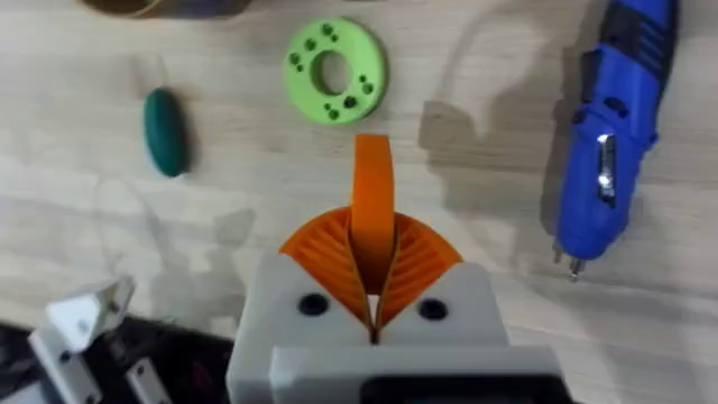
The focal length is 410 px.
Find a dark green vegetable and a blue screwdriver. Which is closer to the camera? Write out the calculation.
Dark green vegetable: at (165, 125), depth ≈ 40.5 cm
Blue screwdriver: at (626, 66), depth ≈ 26.8 cm
Depths: 26.8 < 40.5
Closer: blue screwdriver
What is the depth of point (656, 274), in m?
0.332
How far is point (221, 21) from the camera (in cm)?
38.2
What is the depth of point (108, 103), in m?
0.449
